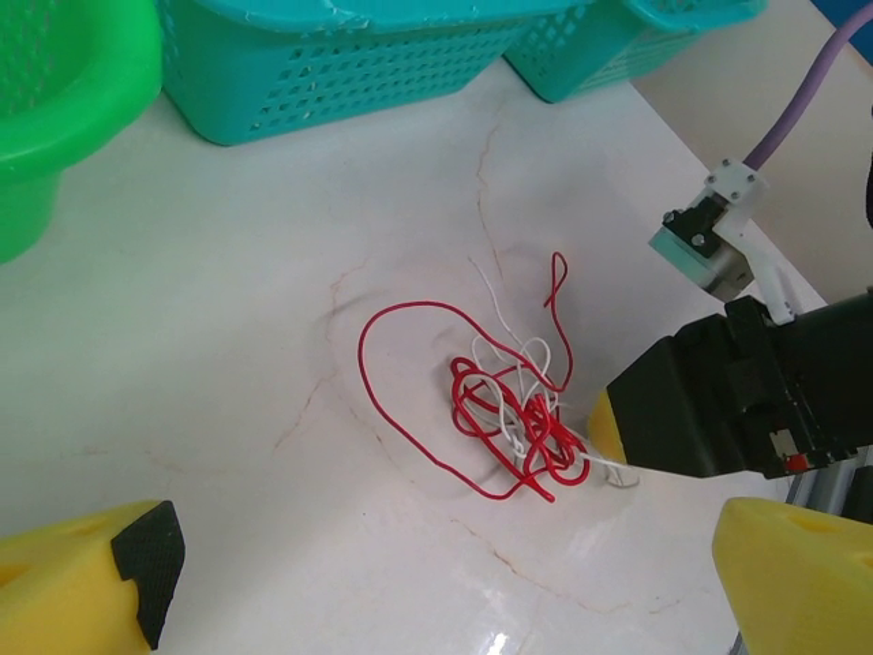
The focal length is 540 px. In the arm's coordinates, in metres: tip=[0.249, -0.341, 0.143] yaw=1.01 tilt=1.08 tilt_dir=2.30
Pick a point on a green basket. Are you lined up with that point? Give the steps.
Green basket: at (79, 60)
Spot straight below the gripper: (282, 597)
Error right in the picture ≈ -0.099 m
Error up in the picture ≈ 0.127 m
Picture right, in the arm's axes = (cos(yaw), sin(yaw)) = (cos(1.01), sin(1.01)) = (0.532, 0.847)
Picture up, in the arm's axes = (-sin(yaw), cos(yaw)) = (-0.847, 0.532)
Move = error right × picture right + error up × picture up = -0.099 × (0.532, 0.847) + 0.127 × (-0.847, 0.532) = (-0.160, -0.016) m
Goal = tip + move = (0.249, -0.341) + (-0.160, -0.016) = (0.089, -0.357) m
Length of the move = √((-0.160)² + (-0.016)²) = 0.161 m
Lined up (within 0.02 m)? 0.161 ≥ 0.02, so no
